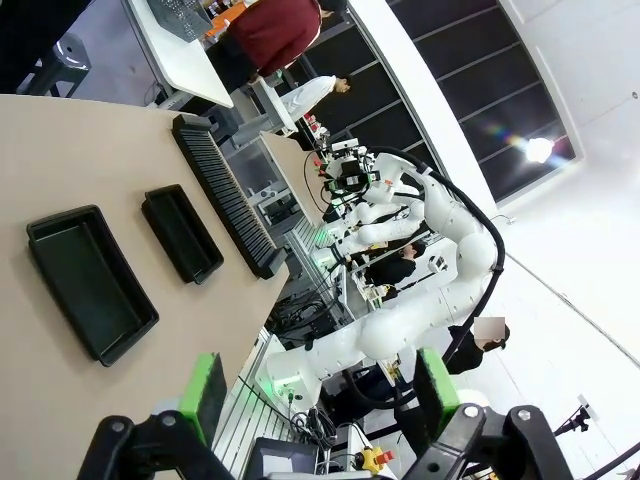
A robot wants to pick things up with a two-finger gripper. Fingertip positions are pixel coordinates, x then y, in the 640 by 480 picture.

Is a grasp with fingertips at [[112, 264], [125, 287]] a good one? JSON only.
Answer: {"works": false, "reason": "too_narrow"}

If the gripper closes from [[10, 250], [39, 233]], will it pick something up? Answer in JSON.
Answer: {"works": false, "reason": "finger_hits_object"}

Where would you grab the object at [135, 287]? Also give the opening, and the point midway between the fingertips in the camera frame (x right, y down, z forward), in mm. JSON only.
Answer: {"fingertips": [[47, 317], [75, 297]], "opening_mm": 55, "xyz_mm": [-301, 72, 342]}

